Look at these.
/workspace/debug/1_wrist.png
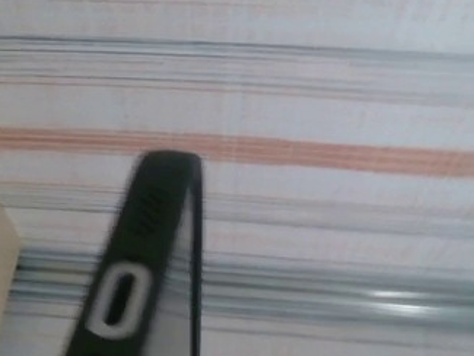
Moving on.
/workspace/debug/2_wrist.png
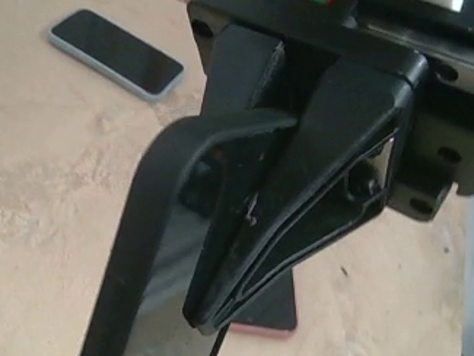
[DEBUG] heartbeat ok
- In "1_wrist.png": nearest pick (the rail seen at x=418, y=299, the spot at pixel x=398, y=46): the spot at pixel x=398, y=46
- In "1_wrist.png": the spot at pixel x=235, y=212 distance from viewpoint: 68.8 cm
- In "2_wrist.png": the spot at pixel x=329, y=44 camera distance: 15.4 cm
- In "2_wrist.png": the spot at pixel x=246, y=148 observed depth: 12.9 cm
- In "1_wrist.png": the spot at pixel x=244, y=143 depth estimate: 57.9 cm
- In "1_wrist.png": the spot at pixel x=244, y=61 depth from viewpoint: 48.7 cm
